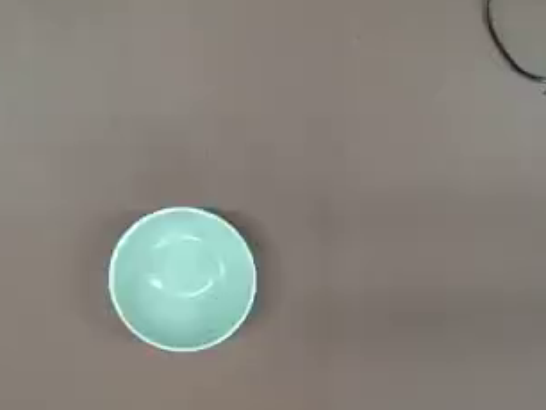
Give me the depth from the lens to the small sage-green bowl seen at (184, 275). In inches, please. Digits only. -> 23.4
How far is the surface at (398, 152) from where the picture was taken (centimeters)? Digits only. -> 62.1
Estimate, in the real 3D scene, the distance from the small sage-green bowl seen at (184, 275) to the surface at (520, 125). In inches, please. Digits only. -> 12.7
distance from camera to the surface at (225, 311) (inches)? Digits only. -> 22.9
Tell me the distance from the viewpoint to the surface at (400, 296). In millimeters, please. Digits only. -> 630
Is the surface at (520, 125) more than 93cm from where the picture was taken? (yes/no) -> No.
